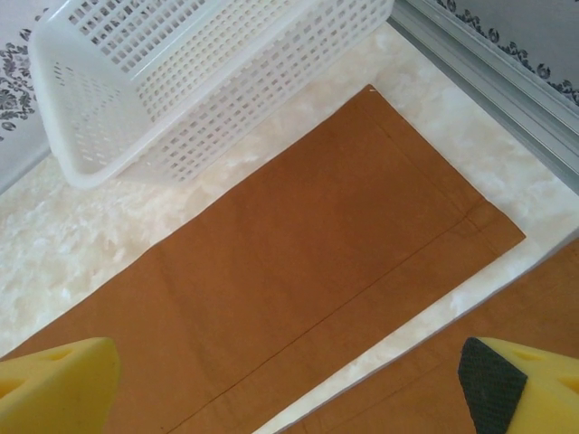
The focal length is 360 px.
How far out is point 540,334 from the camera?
21.9cm

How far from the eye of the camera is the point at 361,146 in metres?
0.31

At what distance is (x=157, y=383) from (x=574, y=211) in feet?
1.14

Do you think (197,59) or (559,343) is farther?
(197,59)

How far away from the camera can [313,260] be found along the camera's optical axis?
291 mm

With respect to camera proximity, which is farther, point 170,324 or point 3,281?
point 3,281

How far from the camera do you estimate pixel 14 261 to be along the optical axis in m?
0.44

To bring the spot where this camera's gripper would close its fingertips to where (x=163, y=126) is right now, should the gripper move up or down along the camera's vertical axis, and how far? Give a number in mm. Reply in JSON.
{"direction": "up", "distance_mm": 104}

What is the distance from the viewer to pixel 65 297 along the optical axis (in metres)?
0.39

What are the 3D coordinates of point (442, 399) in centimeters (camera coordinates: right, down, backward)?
(9.9, 11.6, -22.8)

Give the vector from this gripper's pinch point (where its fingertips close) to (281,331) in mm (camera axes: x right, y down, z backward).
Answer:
(-7, 53, -190)

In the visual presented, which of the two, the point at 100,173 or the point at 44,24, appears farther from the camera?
the point at 44,24

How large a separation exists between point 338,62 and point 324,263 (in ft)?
0.65

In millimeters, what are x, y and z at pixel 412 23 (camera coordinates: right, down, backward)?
(118, -191, -340)

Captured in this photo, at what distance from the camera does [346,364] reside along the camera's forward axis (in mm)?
257

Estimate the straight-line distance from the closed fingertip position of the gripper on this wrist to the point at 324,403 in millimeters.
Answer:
189

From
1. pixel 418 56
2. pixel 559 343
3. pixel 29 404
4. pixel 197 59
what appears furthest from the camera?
pixel 197 59

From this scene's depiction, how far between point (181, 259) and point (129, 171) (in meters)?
0.10

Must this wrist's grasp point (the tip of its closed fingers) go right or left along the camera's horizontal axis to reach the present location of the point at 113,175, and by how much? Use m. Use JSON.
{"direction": "left", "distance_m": 0.131}

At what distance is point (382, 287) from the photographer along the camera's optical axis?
26.4 cm

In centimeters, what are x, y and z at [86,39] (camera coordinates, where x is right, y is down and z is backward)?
(-23.3, -20.8, -40.3)

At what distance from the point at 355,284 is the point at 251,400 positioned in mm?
121

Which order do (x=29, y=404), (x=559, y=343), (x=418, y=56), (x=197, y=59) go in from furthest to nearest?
(x=197, y=59) > (x=418, y=56) > (x=559, y=343) > (x=29, y=404)

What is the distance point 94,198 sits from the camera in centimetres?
42.1

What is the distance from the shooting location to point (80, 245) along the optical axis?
0.41 m

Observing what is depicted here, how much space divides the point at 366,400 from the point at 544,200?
0.604 ft

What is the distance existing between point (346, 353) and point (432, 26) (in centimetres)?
31.0
